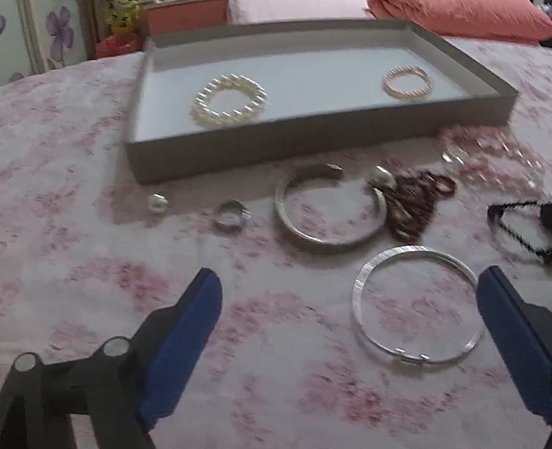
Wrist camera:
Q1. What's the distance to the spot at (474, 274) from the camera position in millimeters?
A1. Roughly 175 mm.

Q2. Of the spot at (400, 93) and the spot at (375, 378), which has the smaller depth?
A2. It's the spot at (375, 378).

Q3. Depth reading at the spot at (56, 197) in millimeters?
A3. Looks like 229 mm.

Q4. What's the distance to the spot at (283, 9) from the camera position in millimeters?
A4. Close to 1397 mm.

